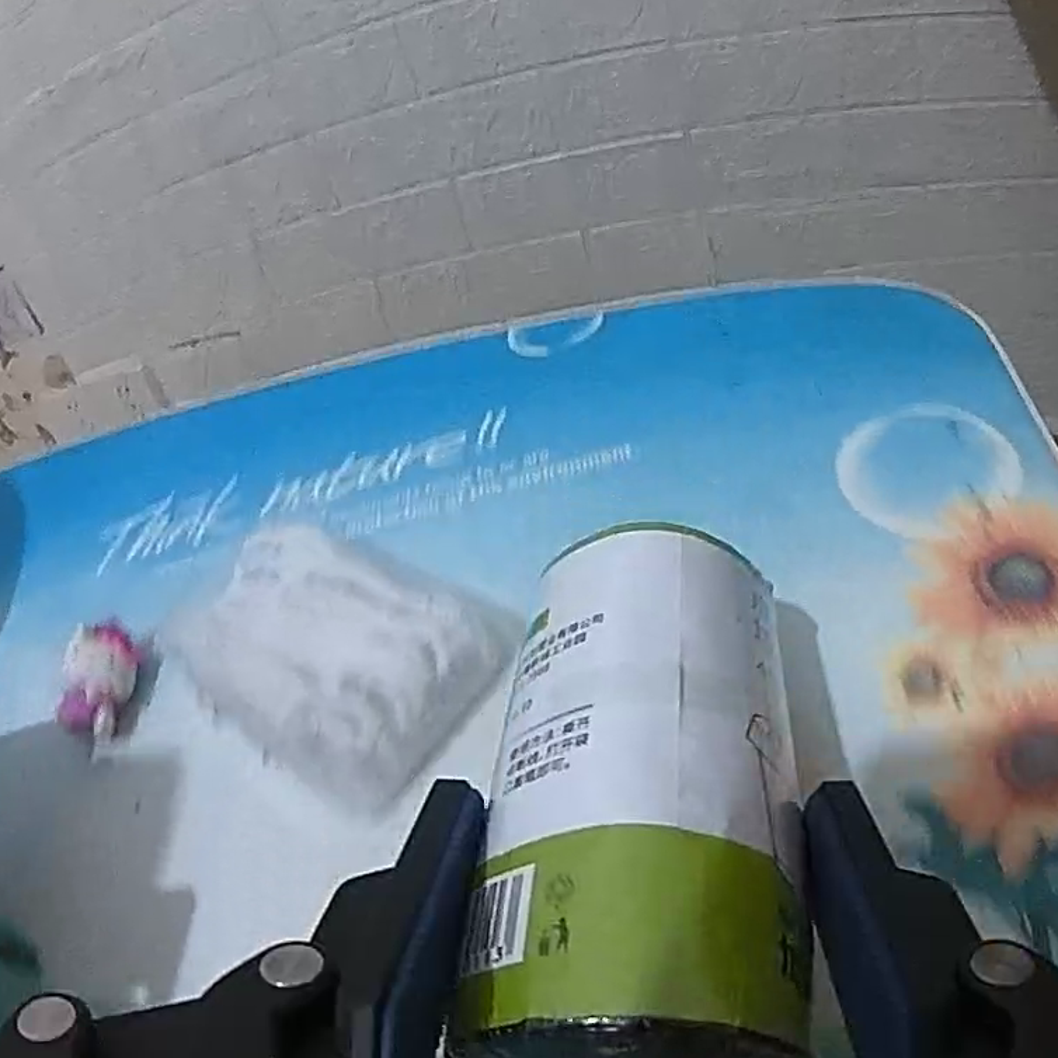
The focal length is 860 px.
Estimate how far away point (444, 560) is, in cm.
22.6
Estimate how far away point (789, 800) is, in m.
0.11
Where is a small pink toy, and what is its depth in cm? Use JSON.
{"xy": [104, 661], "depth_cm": 20.4}
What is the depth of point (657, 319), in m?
0.29
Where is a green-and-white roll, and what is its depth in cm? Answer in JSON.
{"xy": [634, 964], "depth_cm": 8.4}
